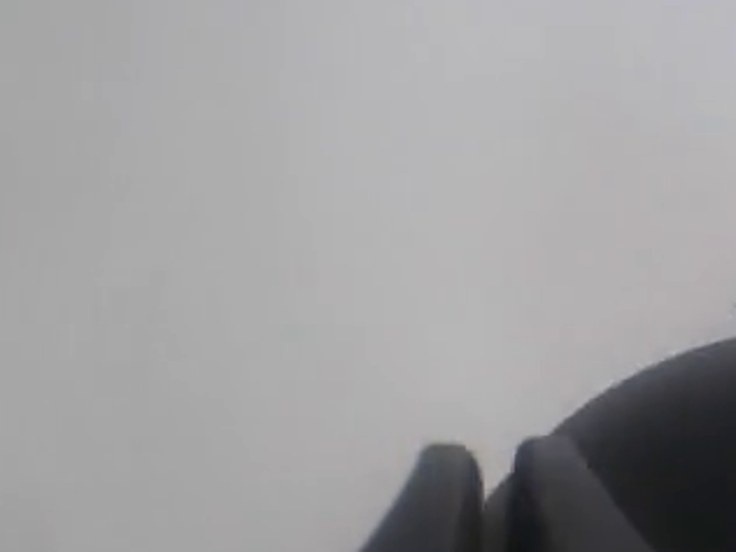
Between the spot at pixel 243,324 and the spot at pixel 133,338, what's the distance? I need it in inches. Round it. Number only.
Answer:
2
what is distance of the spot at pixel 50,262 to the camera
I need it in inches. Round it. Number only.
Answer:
20
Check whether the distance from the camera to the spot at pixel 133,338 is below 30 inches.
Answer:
yes
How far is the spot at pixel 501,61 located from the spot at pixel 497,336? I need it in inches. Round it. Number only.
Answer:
6
